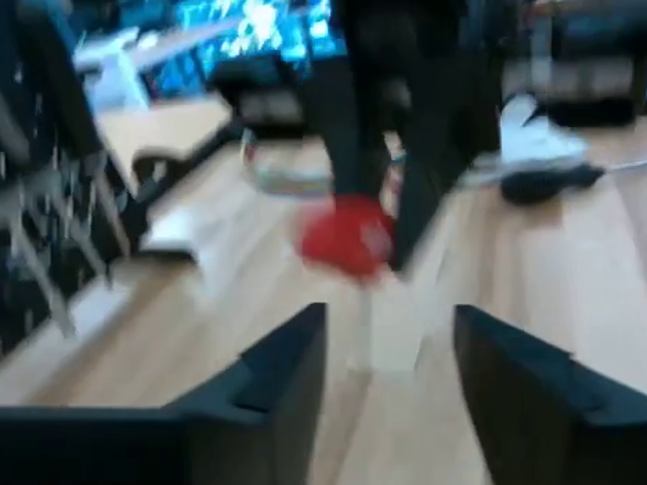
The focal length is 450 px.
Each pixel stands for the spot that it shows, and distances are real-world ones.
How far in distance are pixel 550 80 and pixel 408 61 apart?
55mm

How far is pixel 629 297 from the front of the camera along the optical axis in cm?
26.9

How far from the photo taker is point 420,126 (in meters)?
0.162

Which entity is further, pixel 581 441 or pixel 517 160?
pixel 517 160

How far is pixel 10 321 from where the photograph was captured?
0.328 meters

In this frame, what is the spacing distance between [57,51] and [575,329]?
0.364 m

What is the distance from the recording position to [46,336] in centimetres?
38.6

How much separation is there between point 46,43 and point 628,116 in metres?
0.324

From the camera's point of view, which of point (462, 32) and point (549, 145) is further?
point (549, 145)

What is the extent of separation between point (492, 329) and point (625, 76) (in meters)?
0.129

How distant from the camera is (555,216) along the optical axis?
1.169ft

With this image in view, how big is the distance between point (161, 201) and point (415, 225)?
477 millimetres

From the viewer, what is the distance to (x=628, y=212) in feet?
1.106

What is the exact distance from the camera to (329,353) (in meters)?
0.295

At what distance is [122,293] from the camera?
414 millimetres

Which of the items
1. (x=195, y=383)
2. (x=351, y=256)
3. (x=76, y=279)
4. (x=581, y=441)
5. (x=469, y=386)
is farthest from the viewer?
(x=76, y=279)

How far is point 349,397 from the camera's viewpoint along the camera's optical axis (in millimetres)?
262

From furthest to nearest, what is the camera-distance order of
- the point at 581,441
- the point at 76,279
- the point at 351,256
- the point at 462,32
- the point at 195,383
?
the point at 76,279
the point at 195,383
the point at 462,32
the point at 351,256
the point at 581,441

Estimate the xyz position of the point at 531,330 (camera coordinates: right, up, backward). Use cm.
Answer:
(12.9, -5.5, -26.7)

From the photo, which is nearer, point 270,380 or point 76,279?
point 270,380

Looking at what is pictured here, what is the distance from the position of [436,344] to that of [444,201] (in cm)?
13.7

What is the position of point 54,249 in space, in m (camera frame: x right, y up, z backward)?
(-0.200, -0.005, -0.344)

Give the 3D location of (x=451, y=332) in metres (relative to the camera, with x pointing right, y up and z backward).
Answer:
(0.082, -0.058, -0.282)
